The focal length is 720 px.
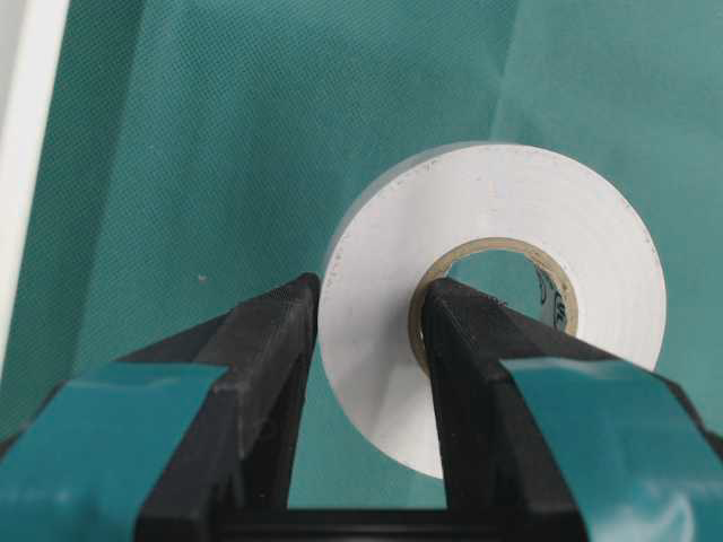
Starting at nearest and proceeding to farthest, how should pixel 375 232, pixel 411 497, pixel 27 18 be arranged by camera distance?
pixel 375 232 → pixel 27 18 → pixel 411 497

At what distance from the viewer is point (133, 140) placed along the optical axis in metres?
0.234

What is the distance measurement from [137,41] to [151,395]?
178 millimetres

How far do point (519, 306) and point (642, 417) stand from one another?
184 mm

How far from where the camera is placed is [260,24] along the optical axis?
24.0 centimetres

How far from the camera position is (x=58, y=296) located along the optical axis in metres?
0.231

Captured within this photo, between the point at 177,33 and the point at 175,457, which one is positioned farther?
the point at 177,33

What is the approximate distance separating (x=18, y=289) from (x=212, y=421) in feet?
0.555

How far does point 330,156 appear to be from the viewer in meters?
0.246

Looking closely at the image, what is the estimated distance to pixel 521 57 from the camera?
25.7 centimetres

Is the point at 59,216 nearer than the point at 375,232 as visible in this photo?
No

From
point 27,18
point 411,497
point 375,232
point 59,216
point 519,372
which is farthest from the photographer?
point 411,497

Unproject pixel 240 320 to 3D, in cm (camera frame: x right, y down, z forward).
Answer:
(-1.9, 1.0, 12.5)

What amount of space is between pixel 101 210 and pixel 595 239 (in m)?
0.157

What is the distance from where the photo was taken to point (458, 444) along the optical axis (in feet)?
0.390

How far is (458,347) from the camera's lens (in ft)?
0.381

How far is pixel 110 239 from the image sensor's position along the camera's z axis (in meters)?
0.234

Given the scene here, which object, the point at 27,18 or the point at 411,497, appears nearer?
the point at 27,18

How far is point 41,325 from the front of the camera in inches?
9.08

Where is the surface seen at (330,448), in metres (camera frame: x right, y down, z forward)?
(-0.007, 0.064, 0.250)

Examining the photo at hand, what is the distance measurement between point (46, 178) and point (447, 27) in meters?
0.144

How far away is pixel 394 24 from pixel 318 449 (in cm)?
15.0

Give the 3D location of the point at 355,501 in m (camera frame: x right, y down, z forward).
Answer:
(0.002, 0.083, 0.254)
